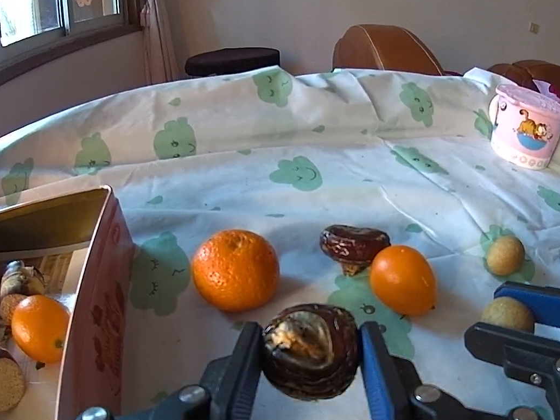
Prompt: The mandarin at (x=236, y=270) width (meters)?
Response: Approximately 0.05 m.

Prompt: I'd like to know which is nearer the camera: the open pink tin at (x=95, y=289) or the smooth orange fruit at (x=402, y=278).
Response: The open pink tin.

Prompt: Report the point-to-point distance between the smooth orange fruit at (x=402, y=278) and the pink cartoon cup at (x=529, y=126). (Unit: meters)
Response: Approximately 0.30 m.

Prompt: From where this photo was taken, how far away is the dark brown wrinkled fruit at (x=312, y=360) (meters)?
Response: Approximately 0.10 m.

